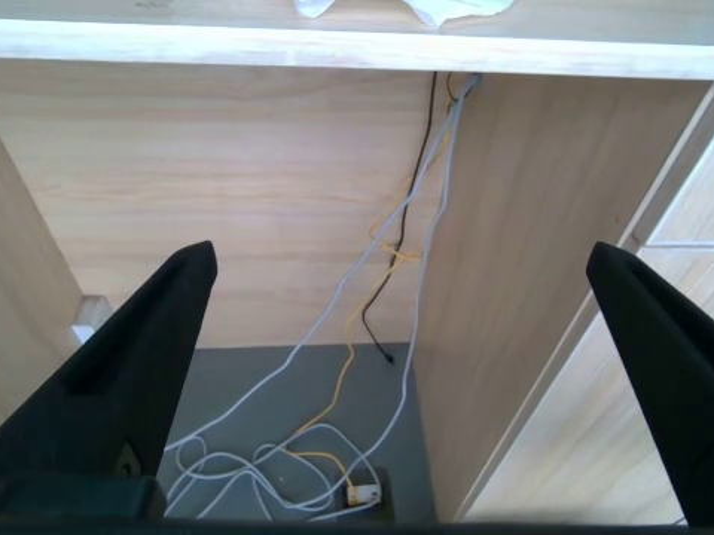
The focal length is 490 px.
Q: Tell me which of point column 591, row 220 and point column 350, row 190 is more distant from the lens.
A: It would be point column 350, row 190.
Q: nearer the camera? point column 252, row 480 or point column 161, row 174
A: Should be point column 161, row 174.
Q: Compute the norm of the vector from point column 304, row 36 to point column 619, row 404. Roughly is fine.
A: Looks like 49 cm.
